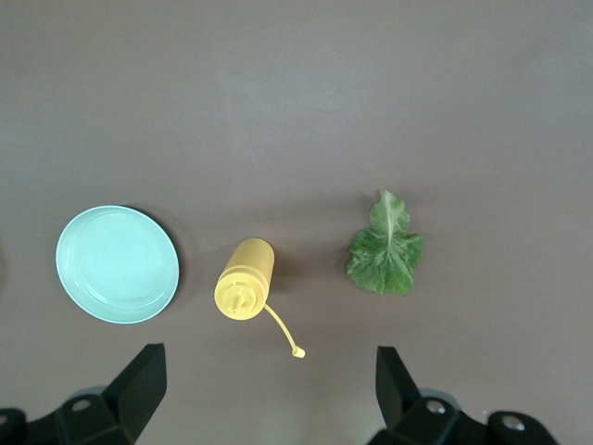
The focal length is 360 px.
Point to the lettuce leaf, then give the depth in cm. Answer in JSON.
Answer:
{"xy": [384, 250], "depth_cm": 56.2}

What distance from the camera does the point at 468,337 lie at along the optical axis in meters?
0.61

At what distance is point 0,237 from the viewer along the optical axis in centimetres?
59.1

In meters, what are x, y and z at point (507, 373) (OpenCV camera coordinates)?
(0.364, 0.260, 0.620)

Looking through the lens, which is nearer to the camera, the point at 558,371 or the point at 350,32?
the point at 350,32

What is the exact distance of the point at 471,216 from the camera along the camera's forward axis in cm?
56.4

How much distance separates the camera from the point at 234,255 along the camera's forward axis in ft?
1.66

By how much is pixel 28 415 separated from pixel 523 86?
1.01 metres

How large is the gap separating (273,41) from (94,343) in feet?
1.92

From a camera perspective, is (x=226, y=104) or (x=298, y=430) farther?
(x=298, y=430)

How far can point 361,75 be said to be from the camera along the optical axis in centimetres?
52.4

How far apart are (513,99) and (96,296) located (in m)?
0.73

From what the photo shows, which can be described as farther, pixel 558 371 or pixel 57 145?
pixel 558 371

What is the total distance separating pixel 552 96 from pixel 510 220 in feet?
0.62

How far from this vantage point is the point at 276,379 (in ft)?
2.08

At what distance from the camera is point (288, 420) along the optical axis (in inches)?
25.63

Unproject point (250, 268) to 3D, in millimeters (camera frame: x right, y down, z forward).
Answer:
(-58, 54, 435)

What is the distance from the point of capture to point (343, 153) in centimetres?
54.8
